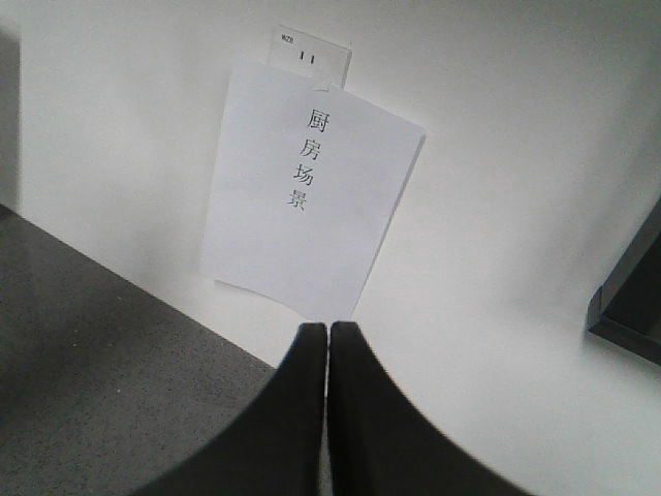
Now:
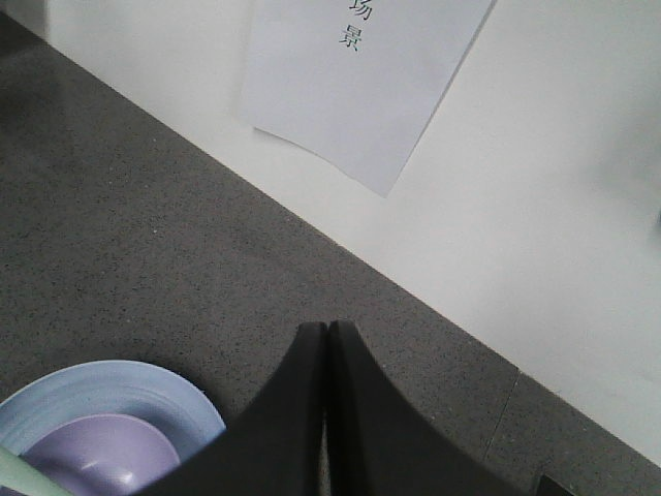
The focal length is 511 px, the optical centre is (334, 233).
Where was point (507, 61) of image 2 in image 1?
[429, 214]
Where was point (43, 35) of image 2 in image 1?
[15, 208]
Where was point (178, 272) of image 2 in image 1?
[141, 432]
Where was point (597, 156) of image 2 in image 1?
[518, 288]
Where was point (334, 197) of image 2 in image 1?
hidden
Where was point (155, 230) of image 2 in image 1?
[119, 390]
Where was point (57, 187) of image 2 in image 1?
[21, 355]
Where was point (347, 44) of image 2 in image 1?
[294, 205]
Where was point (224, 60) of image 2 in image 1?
[186, 223]
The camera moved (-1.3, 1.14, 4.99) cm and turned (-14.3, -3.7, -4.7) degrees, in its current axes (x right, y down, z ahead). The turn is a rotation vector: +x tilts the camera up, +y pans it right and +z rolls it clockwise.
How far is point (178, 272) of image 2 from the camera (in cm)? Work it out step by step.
In image 1: (141, 432)
Lens distortion: small
With the camera's turn undone = (141, 432) rotated by (14.3, 3.7, 4.7) degrees = (178, 279)
Parallax in y = 279 - 272 = 7 px, too small to triangulate
Estimated depth ≈ 60.1 cm
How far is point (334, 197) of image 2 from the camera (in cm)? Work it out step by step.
In image 1: hidden, so can't triangulate
Estimated depth ≈ 65.5 cm
